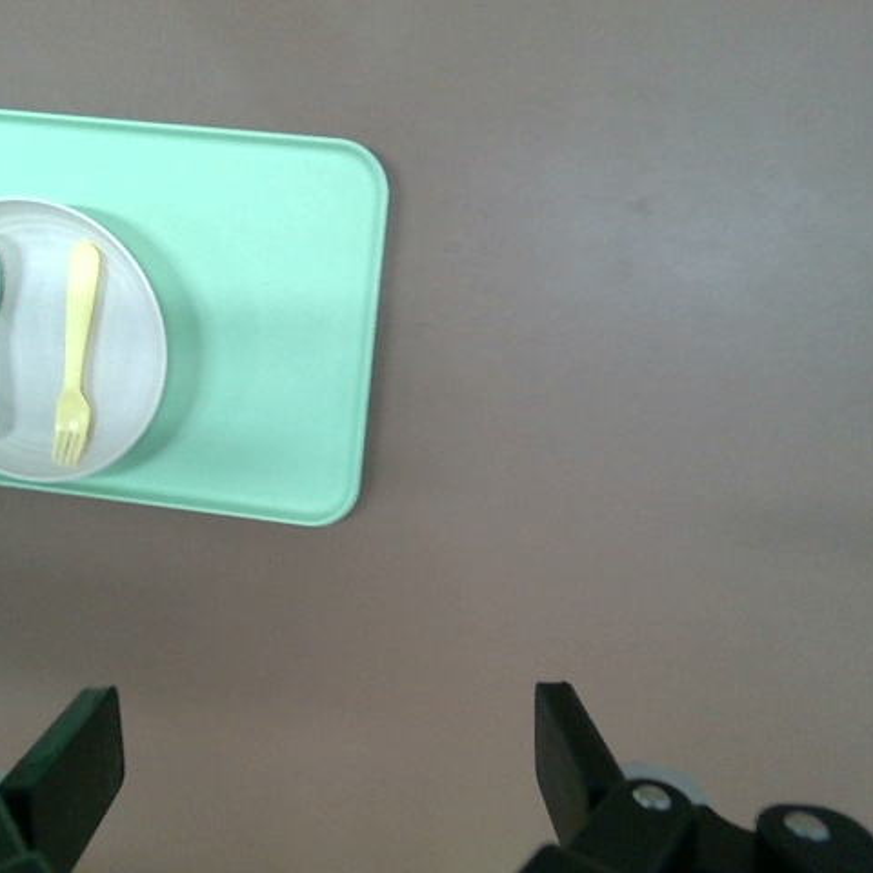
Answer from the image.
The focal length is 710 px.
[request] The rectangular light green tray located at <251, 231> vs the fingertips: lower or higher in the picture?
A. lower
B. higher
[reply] B
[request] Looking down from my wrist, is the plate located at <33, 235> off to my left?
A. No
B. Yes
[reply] B
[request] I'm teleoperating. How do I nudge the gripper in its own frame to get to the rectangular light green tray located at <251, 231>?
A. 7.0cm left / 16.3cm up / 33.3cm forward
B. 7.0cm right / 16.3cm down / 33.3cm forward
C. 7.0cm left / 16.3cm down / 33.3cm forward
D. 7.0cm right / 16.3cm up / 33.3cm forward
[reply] A
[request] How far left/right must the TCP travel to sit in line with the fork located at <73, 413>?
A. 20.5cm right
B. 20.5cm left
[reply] B
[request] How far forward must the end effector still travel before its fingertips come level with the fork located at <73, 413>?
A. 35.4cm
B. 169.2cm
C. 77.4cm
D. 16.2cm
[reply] A
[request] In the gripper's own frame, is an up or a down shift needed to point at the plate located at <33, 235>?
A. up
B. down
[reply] A
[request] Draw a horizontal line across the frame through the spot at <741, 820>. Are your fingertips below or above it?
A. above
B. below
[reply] A
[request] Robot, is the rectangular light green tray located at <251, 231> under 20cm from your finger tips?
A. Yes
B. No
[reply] B
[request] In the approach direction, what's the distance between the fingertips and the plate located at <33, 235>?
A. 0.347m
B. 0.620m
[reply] A
